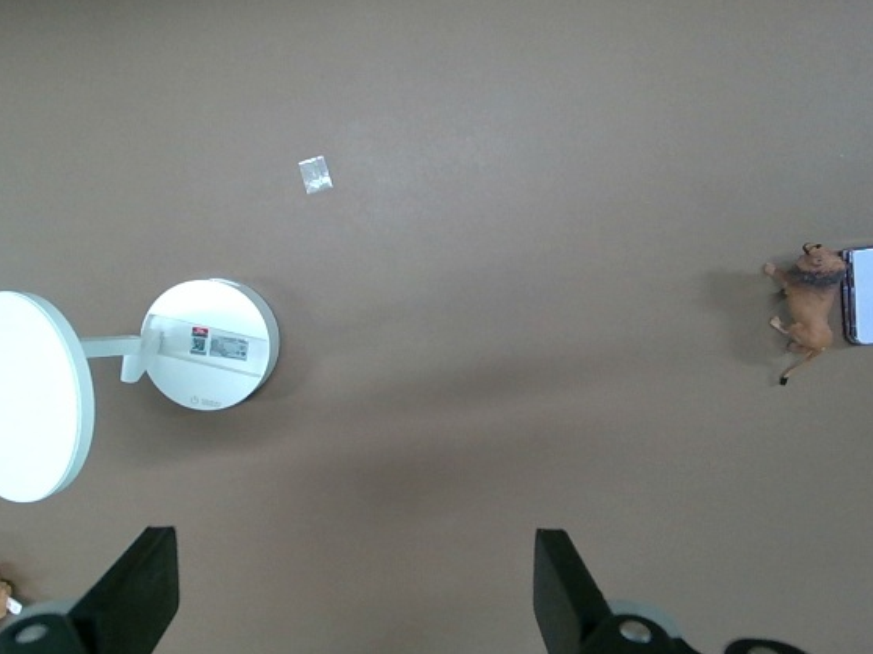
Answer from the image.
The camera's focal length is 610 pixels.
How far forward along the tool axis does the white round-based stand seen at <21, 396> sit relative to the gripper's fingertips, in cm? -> 16.5 centimeters in the pointing direction.
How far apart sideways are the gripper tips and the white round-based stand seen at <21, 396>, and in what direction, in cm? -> 19.5 centimeters to the left to line up with the white round-based stand seen at <21, 396>.
